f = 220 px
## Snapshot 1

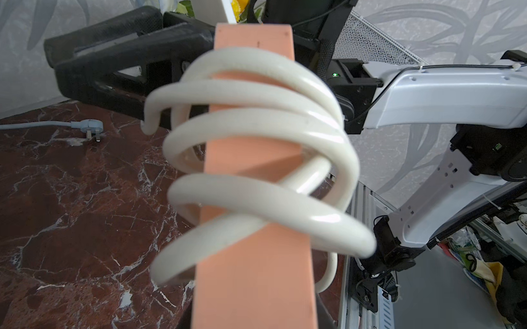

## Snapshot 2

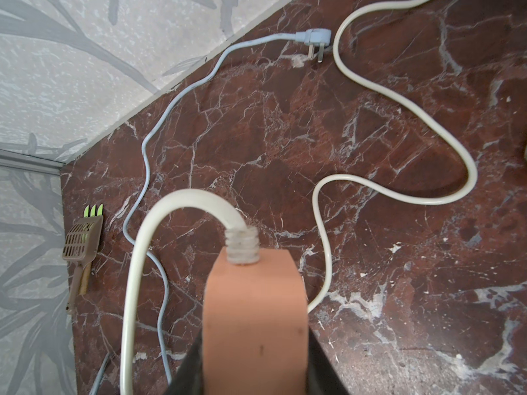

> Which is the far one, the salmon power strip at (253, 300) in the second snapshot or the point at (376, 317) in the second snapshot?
It's the point at (376, 317) in the second snapshot.
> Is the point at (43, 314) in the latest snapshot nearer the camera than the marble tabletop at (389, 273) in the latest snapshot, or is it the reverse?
The marble tabletop at (389, 273) in the latest snapshot, by the look of it.
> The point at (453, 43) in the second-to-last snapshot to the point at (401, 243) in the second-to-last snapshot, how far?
About 479mm apart.
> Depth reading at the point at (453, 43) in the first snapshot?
It's roughly 543mm from the lens.
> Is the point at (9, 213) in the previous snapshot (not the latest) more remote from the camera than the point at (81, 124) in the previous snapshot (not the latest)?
no
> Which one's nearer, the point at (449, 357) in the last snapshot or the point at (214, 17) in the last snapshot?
The point at (449, 357) in the last snapshot is the nearer one.
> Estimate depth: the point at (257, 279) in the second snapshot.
Its depth is about 76mm.
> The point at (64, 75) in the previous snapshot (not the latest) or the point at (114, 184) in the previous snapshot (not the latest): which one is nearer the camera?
It's the point at (64, 75) in the previous snapshot (not the latest).
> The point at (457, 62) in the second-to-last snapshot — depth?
The point at (457, 62) in the second-to-last snapshot sits about 556mm away.
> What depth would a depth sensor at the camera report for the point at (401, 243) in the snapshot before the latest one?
Around 437mm.
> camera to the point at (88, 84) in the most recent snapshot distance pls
435mm or so.
